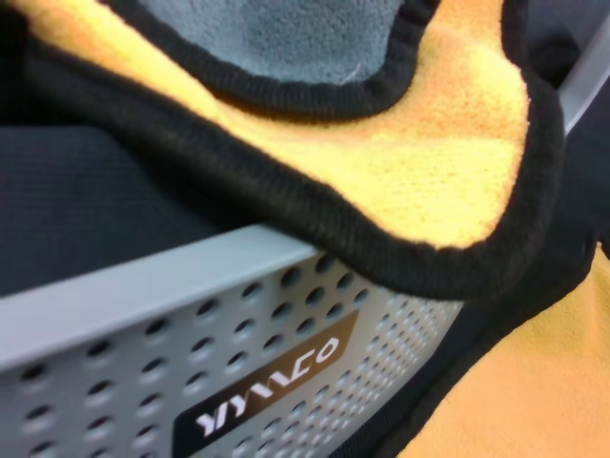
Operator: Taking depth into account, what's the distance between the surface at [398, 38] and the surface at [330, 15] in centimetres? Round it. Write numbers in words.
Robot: two centimetres
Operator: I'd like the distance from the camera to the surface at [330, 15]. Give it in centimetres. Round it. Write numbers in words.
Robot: fourteen centimetres
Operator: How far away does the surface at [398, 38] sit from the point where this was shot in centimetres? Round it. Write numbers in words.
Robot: fourteen centimetres
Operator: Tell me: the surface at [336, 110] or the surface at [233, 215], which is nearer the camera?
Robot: the surface at [233, 215]
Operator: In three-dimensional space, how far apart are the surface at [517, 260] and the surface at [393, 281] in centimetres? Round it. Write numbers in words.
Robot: three centimetres
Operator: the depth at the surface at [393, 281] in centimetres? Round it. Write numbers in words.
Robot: eleven centimetres
